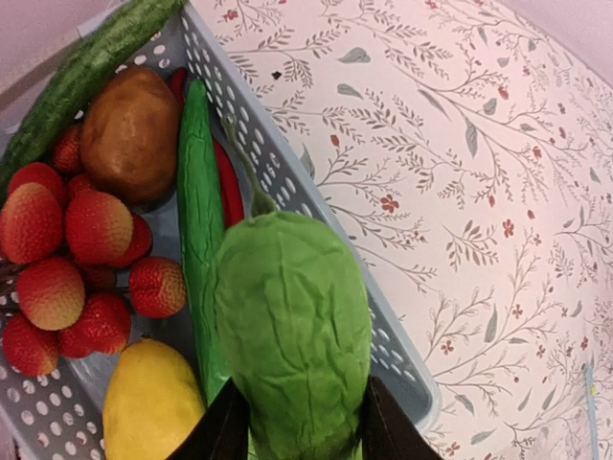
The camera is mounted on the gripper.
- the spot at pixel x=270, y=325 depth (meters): 0.067
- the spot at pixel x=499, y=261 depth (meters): 0.257
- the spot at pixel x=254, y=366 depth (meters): 0.070
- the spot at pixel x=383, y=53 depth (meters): 0.266
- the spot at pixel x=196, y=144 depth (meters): 0.178
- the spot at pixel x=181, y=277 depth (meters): 0.180
